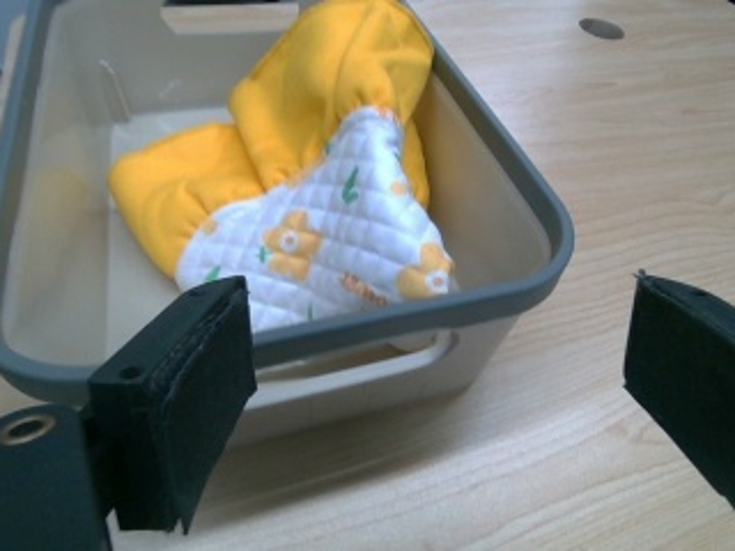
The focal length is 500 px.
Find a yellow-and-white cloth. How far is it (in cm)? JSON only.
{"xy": [279, 198], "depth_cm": 22.9}
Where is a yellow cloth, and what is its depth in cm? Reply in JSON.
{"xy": [350, 63], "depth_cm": 21.9}
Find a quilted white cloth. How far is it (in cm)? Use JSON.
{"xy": [331, 244], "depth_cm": 20.5}
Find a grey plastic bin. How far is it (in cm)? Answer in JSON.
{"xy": [122, 74], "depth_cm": 30.8}
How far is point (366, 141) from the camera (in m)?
0.204
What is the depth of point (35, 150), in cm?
19.4
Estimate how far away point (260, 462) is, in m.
0.204
